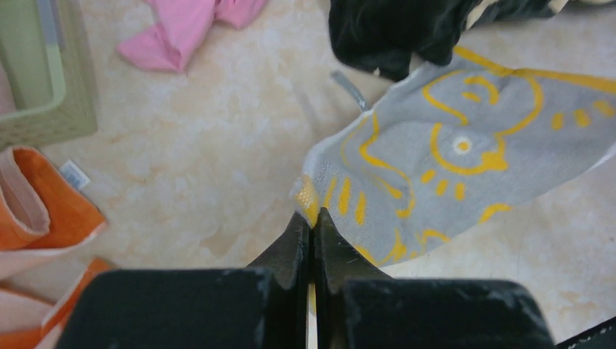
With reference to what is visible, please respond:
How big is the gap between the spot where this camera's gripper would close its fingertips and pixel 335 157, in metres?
0.223

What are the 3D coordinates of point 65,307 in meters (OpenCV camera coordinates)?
(-0.241, 0.129, 0.301)

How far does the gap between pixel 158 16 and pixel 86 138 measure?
0.178 metres

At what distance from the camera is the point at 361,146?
37.9 centimetres

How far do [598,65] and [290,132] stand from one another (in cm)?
50.0

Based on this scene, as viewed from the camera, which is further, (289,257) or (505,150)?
(505,150)

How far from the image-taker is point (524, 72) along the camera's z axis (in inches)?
15.20

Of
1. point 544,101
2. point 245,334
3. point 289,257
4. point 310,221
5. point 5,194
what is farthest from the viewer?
point 544,101

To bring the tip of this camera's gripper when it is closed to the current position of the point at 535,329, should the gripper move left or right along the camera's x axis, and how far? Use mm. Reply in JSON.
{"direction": "right", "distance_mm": 21}

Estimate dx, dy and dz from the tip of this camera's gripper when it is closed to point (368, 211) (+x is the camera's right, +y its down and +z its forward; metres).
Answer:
(0.064, 0.023, 0.215)

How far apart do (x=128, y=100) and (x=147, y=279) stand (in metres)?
0.406

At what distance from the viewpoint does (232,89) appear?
39.3 cm

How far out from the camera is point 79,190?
0.339m

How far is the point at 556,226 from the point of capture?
41.4cm

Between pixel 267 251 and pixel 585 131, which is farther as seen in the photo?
pixel 585 131

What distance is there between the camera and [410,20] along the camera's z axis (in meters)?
0.359

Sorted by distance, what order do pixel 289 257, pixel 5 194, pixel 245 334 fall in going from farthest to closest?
1. pixel 5 194
2. pixel 289 257
3. pixel 245 334

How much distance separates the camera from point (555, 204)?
42.1 centimetres

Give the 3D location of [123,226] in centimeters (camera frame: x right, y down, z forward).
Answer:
(-20.7, 5.6, 33.9)

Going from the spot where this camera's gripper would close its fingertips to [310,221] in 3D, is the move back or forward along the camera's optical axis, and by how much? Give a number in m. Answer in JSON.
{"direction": "back", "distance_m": 0.025}

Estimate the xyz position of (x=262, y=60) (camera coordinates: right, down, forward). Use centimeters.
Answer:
(-6.6, -14.8, 40.8)

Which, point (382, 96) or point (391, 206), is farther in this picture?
point (382, 96)

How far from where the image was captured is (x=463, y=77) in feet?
1.311

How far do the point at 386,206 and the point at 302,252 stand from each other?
0.953 ft

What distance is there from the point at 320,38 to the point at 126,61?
248mm

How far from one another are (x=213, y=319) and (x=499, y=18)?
0.535m

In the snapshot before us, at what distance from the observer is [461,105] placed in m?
0.391
